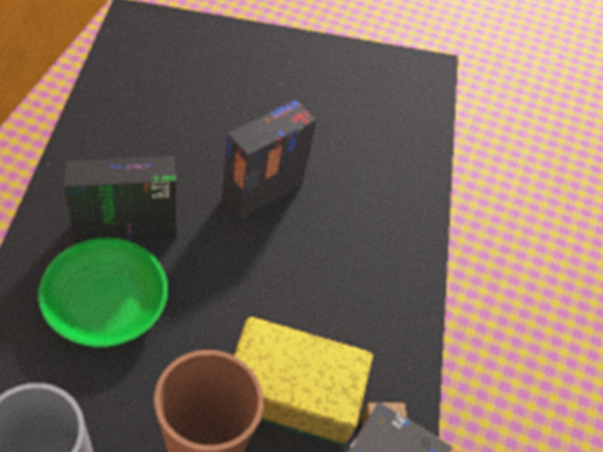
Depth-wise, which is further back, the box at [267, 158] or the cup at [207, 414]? Looks like the box.
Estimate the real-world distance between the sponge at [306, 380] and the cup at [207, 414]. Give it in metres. Close to 0.075m.
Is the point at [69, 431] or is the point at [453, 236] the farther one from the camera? Farther: the point at [453, 236]
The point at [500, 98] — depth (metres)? 0.796m, roughly.
